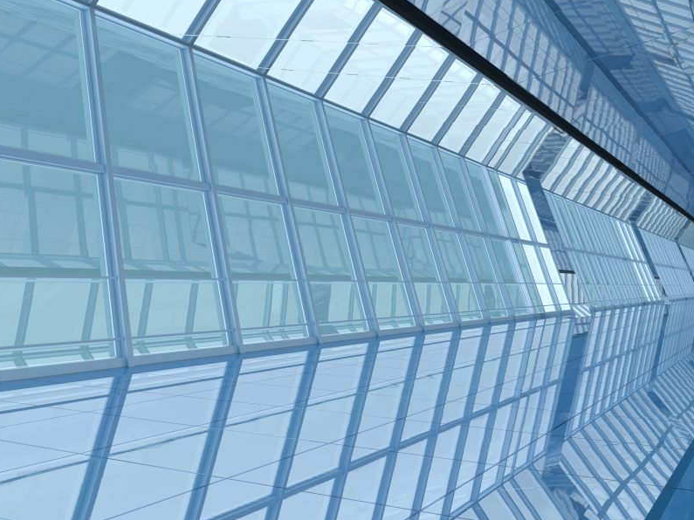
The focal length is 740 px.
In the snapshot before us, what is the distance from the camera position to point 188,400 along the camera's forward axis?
6.35 meters

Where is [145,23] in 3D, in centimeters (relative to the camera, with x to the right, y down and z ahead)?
(-287, -328, 1001)

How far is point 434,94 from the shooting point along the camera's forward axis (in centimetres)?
1180

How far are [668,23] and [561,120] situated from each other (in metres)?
4.44

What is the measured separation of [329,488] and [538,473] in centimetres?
109

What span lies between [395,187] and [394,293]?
18.4ft

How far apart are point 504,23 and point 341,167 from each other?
109 feet

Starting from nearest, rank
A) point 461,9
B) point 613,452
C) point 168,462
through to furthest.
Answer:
point 168,462 → point 613,452 → point 461,9

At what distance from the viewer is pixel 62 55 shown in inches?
2107

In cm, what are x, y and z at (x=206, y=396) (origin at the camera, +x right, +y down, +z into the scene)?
(-115, 106, 659)

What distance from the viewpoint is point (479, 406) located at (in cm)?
624

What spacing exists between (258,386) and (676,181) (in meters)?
17.3

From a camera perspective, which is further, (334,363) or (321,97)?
(321,97)

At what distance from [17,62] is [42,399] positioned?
5532 cm

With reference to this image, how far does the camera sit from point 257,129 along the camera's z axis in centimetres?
4548

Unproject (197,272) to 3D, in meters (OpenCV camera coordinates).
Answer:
(-9.01, 0.63, 46.47)

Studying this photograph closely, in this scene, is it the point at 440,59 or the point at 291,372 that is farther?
the point at 440,59

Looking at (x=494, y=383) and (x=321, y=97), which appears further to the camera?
(x=321, y=97)

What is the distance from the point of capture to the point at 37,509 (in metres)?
3.43

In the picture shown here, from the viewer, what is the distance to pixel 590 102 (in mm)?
11510

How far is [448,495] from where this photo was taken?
3712 mm

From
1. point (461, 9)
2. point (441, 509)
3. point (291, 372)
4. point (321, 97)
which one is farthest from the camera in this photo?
point (321, 97)

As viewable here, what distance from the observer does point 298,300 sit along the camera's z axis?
134 feet
